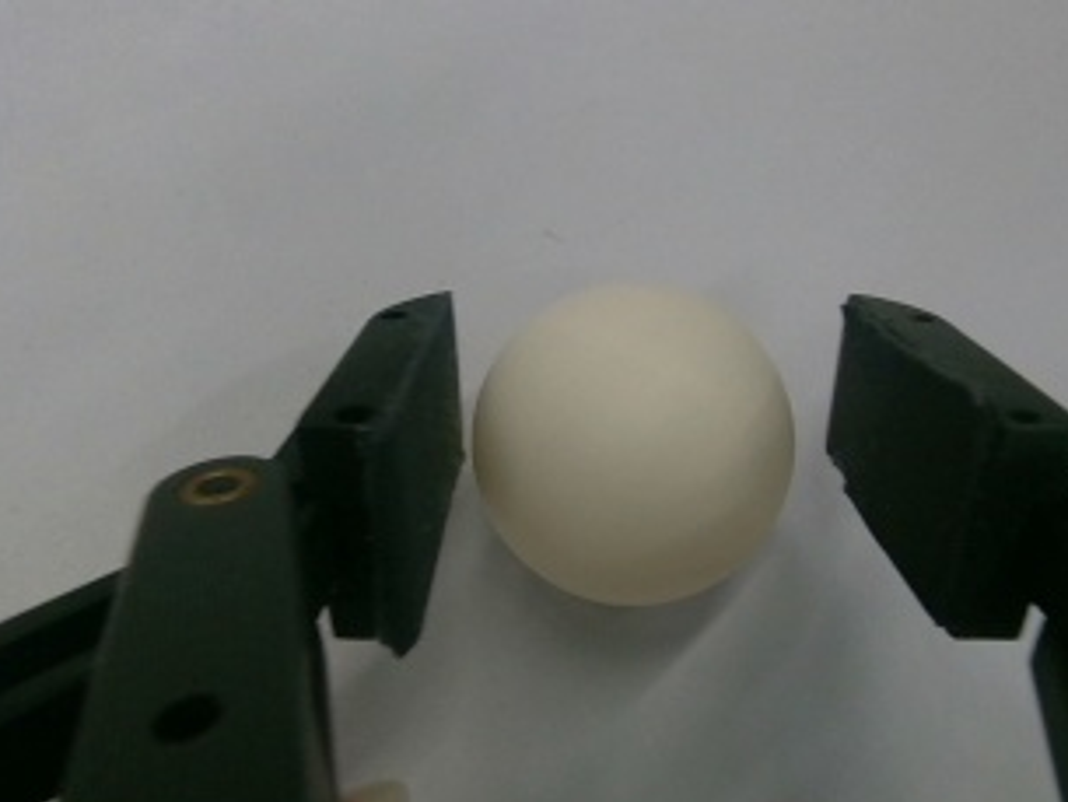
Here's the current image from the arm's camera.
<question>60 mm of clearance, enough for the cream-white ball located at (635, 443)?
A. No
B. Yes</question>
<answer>B. Yes</answer>
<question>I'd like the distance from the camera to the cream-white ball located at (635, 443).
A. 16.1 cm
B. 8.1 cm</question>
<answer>B. 8.1 cm</answer>
